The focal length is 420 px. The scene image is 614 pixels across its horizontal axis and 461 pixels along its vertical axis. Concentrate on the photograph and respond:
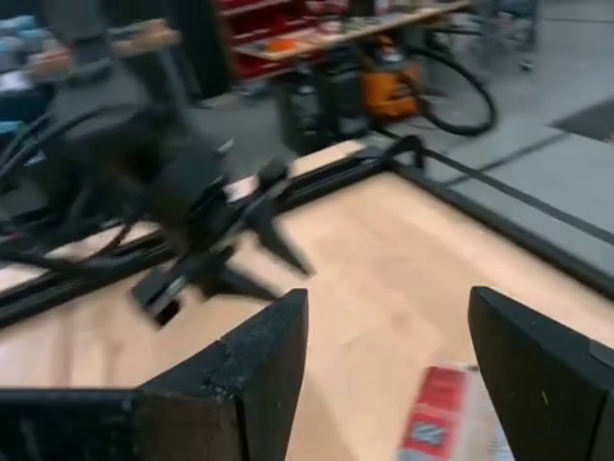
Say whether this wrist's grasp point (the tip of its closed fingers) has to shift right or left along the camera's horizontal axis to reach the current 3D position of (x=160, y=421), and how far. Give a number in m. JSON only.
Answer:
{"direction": "left", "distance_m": 0.035}

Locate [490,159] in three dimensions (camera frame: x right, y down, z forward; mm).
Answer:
(1098, -425, 2381)

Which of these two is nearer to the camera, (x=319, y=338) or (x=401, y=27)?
(x=319, y=338)

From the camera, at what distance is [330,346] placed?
0.438 meters

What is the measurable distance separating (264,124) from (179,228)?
10.286 feet

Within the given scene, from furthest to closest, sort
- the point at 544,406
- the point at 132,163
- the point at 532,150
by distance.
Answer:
the point at 532,150 → the point at 132,163 → the point at 544,406

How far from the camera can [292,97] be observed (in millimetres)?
2787

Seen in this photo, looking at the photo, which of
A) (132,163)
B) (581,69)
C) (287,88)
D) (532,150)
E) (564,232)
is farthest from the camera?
(581,69)

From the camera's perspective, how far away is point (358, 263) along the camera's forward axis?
543 millimetres

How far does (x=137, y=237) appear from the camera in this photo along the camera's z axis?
685 mm

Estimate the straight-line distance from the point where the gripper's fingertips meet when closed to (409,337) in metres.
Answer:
0.340

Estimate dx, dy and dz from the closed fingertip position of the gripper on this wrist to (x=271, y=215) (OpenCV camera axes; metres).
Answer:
(-0.052, -0.032, 0.268)

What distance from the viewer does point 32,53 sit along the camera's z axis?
7.269 ft

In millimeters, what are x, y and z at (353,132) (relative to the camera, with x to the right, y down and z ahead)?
(341, -705, 2970)

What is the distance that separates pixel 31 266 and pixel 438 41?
3767 millimetres

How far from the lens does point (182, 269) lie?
13.15 inches

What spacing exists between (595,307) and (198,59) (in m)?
3.763

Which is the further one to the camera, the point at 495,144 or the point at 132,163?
the point at 495,144

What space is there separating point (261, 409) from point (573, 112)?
10.834 feet

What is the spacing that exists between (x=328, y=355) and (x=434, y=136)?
8.709 ft

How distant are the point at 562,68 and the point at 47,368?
412.3cm

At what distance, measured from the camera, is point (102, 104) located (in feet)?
1.039

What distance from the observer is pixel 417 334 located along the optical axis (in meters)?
0.424

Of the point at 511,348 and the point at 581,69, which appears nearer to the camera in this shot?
the point at 511,348

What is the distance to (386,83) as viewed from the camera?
2.932m

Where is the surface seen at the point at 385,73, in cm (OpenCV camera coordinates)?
(56.2, -111.4, 290.1)

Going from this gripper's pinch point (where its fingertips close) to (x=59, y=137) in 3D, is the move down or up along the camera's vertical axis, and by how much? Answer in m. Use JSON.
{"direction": "up", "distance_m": 0.085}
